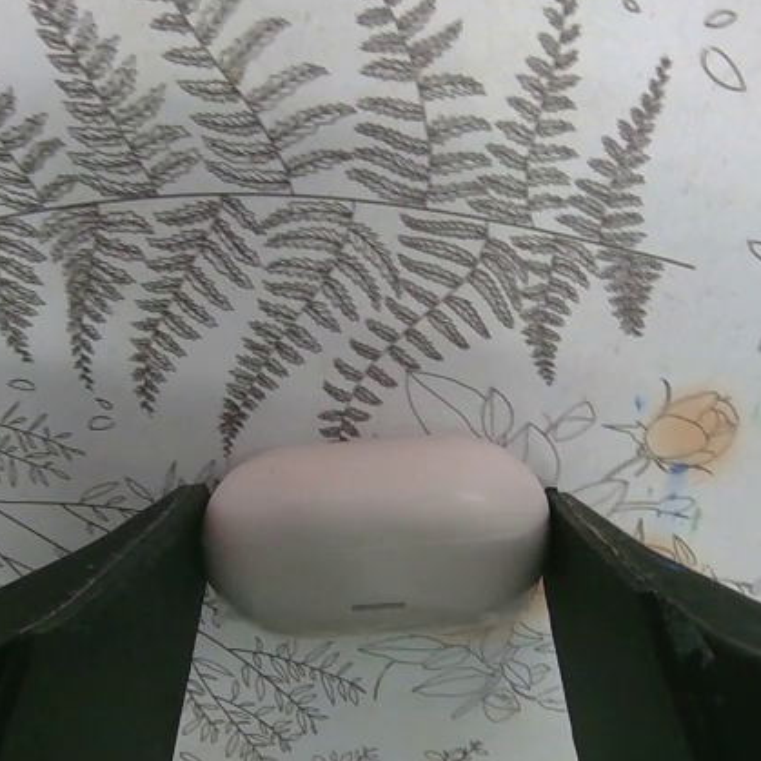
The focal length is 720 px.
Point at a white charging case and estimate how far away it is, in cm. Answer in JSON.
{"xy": [420, 533], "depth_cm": 12.6}
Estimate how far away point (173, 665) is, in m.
0.083
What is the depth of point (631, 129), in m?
0.128
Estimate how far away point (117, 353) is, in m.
0.140
